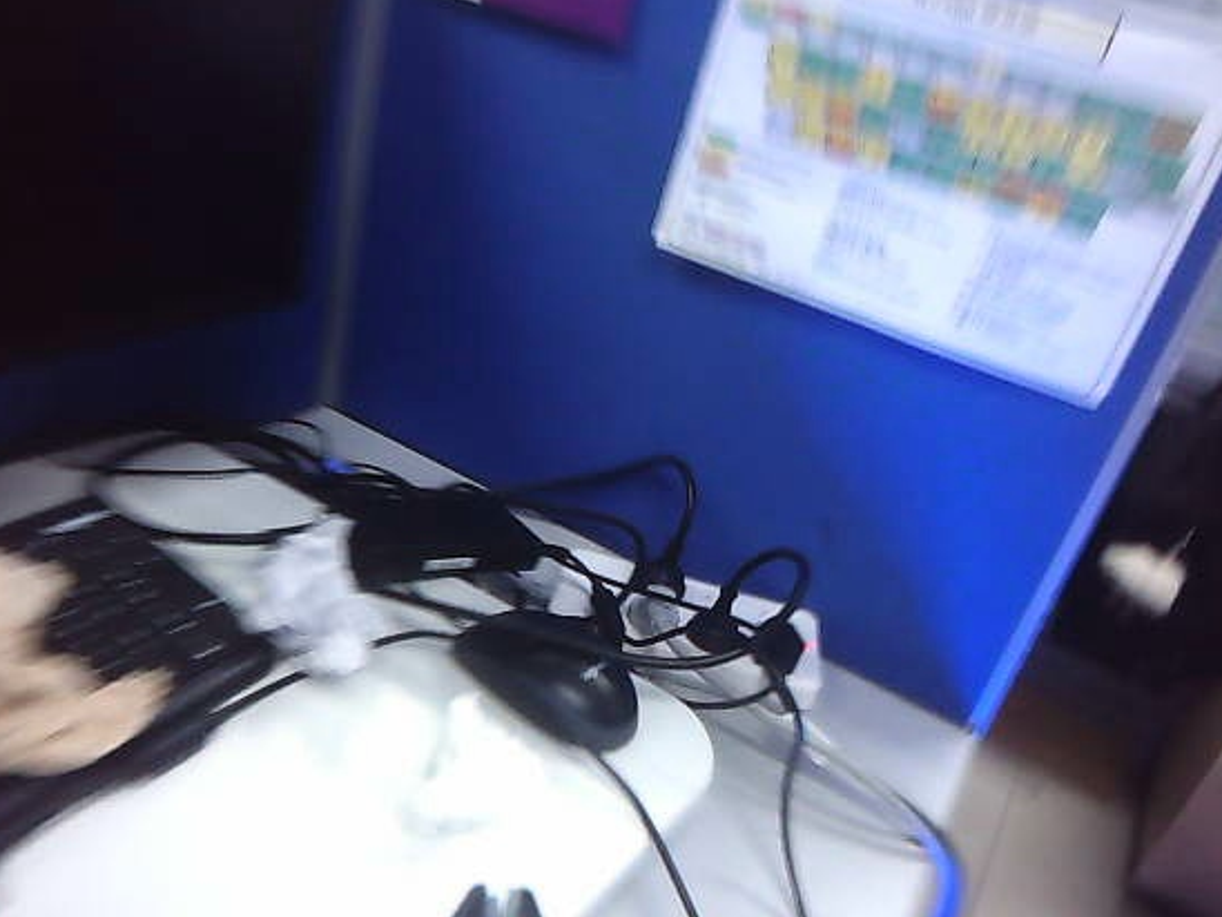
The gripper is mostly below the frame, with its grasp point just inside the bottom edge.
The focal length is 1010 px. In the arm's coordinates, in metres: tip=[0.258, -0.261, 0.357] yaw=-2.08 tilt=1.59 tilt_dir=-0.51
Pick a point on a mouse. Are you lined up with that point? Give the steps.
Mouse: at (576, 697)
Where the gripper would land if lowered vertically: below the picture
Offset right in the picture ≈ 0.031 m
Offset up in the picture ≈ 0.338 m
Picture right, in the arm's axes = (cos(yaw), sin(yaw)) = (cos(-2.08), sin(-2.08)) = (-0.487, -0.873)
Picture up, in the arm's axes = (-sin(yaw), cos(yaw)) = (0.873, -0.487)
Move = offset right * picture right + offset up * picture up = 0.031 * (-0.487, -0.873) + 0.338 * (0.873, -0.487) = (0.280, -0.192) m
Target = tip + move = (0.258, -0.261) + (0.280, -0.192) = (0.538, -0.453) m
Distance to move = sqrt(0.280^2 + (-0.192)^2) = 0.340 m
Lined up (within 0.02 m)? 0.340 >= 0.02, so no
